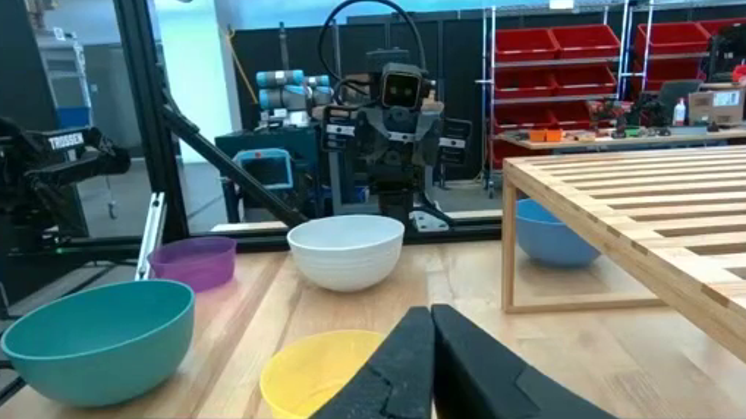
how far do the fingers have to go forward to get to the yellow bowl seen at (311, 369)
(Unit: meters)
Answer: 0.236 m.
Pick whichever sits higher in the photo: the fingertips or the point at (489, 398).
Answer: The fingertips.
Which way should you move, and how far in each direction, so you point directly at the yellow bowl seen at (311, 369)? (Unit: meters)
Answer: 0.068 m left / 0.183 m down.
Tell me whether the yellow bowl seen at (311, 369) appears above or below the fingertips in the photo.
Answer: Below.
